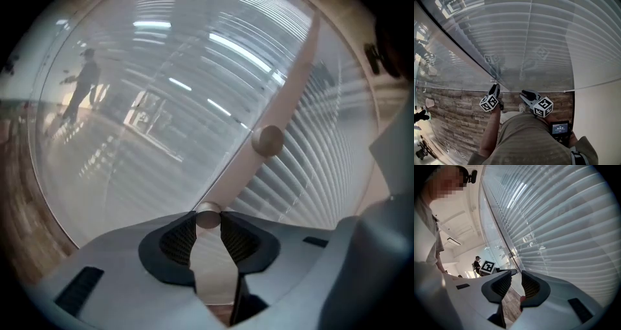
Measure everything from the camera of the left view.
I'd like the distance from the camera to the wand at (236,179). Measure in millimetres. Tell me briefly. Answer: Around 107 mm.
how far away is point (283,197) from the camera in this shot
Measure in millimetres. Tell me briefly. Answer: Looks like 130 mm.
How far away from the viewer does point (233,168) sit? Measure in millimetres. Tell me briefly. Answer: 106 mm from the camera.
How far away does point (222,195) sit from the point where this was shot? Measure in millimetres. Tell me briefly. Answer: Roughly 109 mm from the viewpoint.
In this picture, how far from the camera is point (238,173)? Measure in millimetres. Tell me briefly. Answer: Estimated at 107 mm.
Between the wand at (236,179) and point (276,167), what's the distance? Measure in millimetres. Tell me briefly. Answer: Just about 70 mm.
Roughly how far is point (238,173) from point (233,168) in the actual scene? Measure in millimetres. Tell me briefly. Answer: My estimate is 9 mm.
From this vantage point, how far off is point (276,167)? Measure in millimetres. Tell me briefly. Answer: It's roughly 123 mm from the lens.
